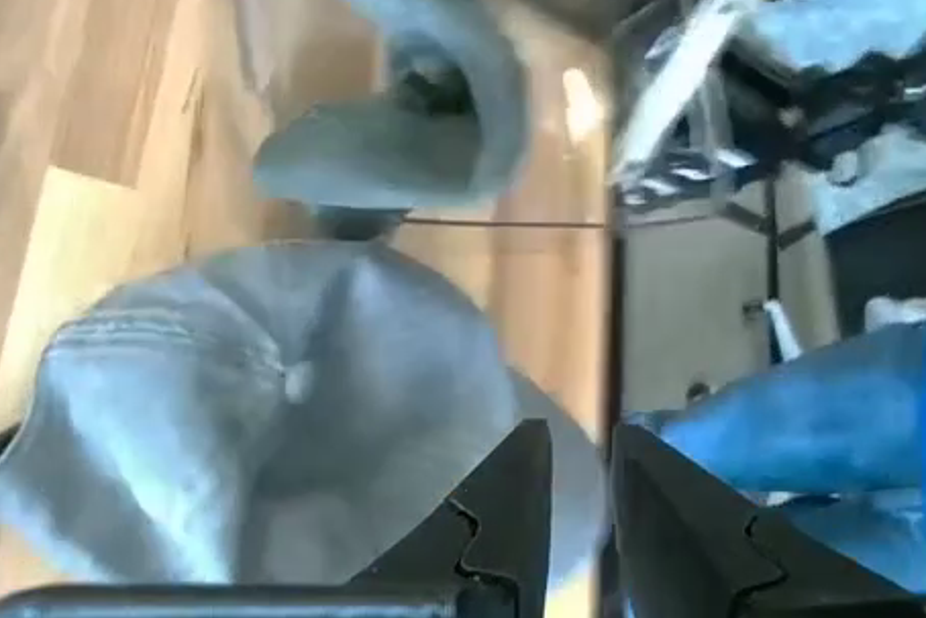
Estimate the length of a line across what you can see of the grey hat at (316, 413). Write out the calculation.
Physical span ≈ 24.8 cm
Opposite edges: (29, 413), (561, 413)
Apparent span = 561 − 29 = 532 px
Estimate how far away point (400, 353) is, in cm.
29.0
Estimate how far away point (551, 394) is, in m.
0.421
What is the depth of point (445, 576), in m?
0.060
